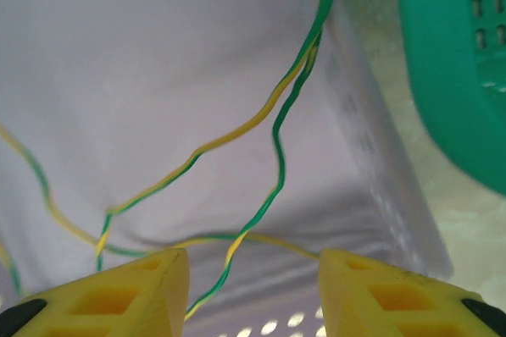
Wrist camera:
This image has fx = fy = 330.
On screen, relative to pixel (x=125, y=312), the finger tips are higher.
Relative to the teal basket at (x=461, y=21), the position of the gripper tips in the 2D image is lower.
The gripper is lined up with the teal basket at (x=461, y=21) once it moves 0.044 m right and 0.064 m up.
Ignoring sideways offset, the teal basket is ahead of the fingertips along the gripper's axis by 0.005 m.
